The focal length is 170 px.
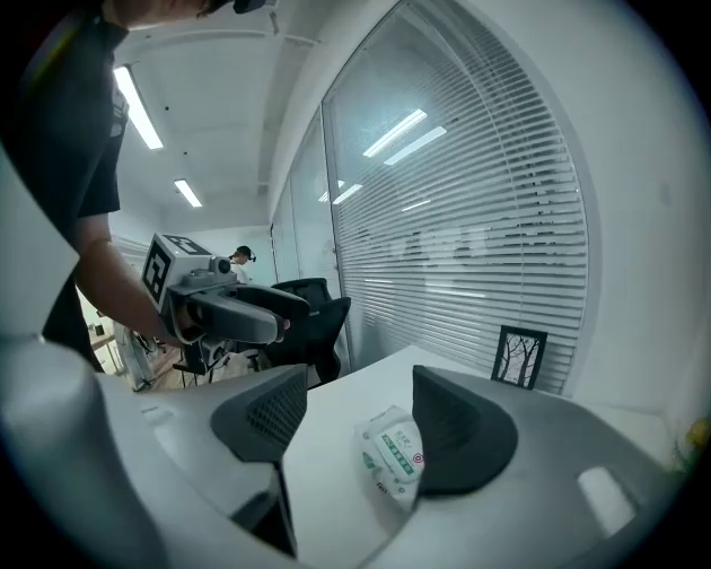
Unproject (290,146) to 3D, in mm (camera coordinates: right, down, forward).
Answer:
(-825, -1751, 1741)

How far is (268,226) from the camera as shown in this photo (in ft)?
15.196

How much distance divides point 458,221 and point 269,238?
5213 mm

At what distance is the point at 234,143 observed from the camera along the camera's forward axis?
2.217m

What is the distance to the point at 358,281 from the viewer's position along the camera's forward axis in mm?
992

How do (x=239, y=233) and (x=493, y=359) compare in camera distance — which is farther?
(x=239, y=233)

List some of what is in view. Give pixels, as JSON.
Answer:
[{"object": "pack", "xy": [392, 457]}]

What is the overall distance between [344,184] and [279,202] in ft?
8.422

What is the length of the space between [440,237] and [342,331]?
96.7cm

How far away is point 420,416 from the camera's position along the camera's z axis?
0.081 metres

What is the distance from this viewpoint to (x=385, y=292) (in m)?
0.797

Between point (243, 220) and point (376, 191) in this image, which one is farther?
point (243, 220)

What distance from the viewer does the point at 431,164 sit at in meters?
0.468

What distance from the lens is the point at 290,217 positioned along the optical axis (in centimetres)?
219.9

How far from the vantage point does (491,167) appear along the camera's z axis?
0.326 metres

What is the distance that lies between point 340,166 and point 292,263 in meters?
1.789

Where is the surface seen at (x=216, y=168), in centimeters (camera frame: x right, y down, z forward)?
(-304.6, -251.5, 268.5)
